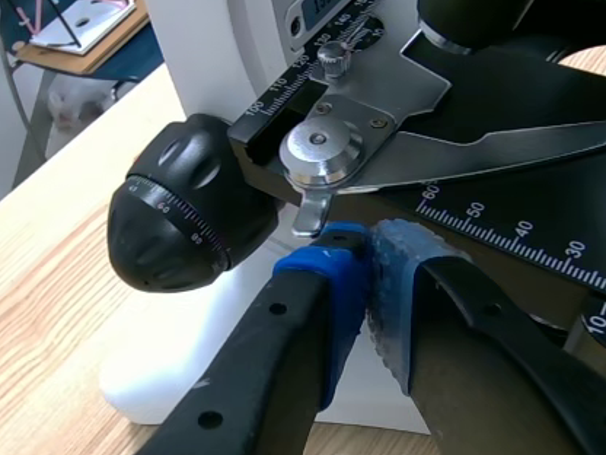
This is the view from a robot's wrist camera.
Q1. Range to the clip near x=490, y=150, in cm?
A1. Approx. 12.0 centimetres

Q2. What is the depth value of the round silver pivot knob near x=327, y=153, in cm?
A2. Approx. 11.9 centimetres

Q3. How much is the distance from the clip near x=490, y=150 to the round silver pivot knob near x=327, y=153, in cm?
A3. Approx. 3.4 centimetres

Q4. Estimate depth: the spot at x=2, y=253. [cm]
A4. Approx. 39.3 centimetres

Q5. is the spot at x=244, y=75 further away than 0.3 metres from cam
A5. Nope

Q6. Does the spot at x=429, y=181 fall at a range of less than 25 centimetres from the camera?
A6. Yep

